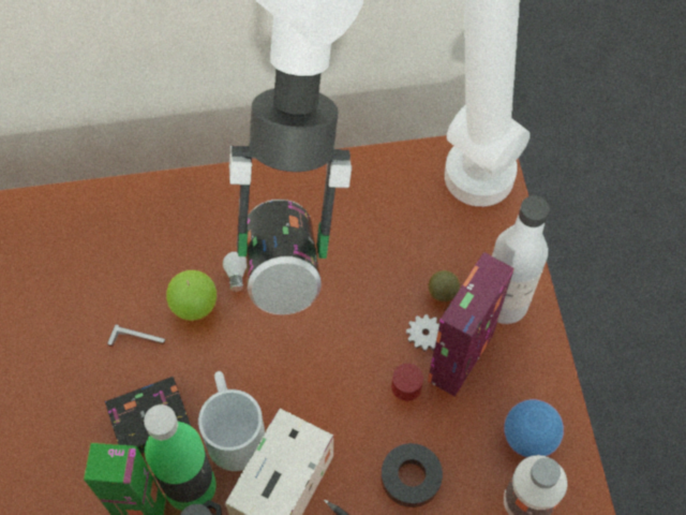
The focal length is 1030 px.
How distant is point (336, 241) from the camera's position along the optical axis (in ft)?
4.42

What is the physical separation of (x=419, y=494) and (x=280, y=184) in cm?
46.1

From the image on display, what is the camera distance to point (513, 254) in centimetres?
115.8

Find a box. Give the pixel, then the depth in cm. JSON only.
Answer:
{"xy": [468, 323], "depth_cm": 109.5}

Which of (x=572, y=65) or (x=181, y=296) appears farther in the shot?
(x=572, y=65)

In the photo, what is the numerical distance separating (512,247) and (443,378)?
0.18 m

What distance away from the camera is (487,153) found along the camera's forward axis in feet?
4.18

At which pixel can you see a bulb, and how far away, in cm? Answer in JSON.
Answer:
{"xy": [235, 270], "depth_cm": 129.8}

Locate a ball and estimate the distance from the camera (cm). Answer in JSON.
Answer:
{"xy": [444, 285], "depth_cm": 127.5}

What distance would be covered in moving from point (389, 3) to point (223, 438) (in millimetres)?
625

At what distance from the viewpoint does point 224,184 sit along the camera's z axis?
1389 mm

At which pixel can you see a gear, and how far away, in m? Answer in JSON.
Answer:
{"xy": [418, 330], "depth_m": 1.279}

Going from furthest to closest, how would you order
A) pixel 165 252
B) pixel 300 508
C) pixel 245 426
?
pixel 165 252 > pixel 245 426 > pixel 300 508

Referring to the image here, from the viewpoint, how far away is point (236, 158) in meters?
0.99

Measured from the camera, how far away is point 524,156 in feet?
7.87

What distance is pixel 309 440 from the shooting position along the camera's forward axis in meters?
1.14

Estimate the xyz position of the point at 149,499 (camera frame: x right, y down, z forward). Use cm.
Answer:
(-20.6, 25.8, 109.1)

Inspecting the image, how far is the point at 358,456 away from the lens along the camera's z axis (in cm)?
121.1

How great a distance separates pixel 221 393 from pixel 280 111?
1.196 feet

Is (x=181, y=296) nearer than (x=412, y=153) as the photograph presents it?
Yes

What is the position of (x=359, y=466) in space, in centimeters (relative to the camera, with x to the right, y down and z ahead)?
(1.9, 24.4, 120.5)
